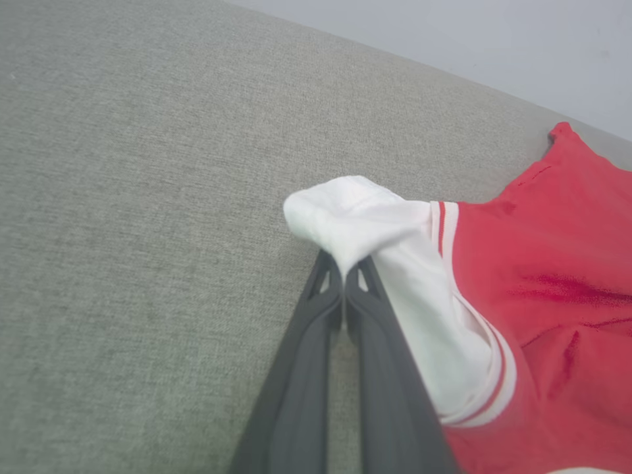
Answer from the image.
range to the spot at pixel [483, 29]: 0.521 meters.
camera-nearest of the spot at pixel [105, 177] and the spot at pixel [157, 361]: The spot at pixel [157, 361].
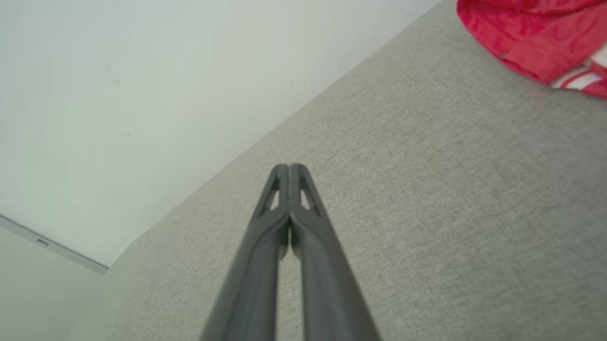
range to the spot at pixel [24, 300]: 0.844 meters.
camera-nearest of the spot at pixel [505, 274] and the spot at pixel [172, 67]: The spot at pixel [505, 274].
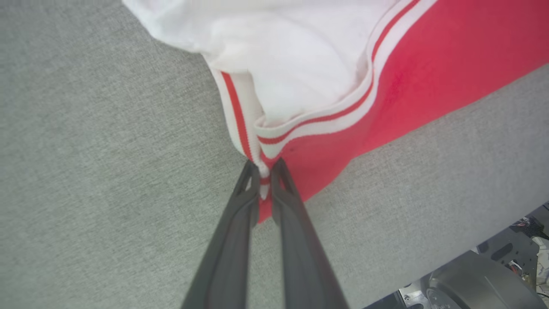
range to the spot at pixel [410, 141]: 0.144 meters.
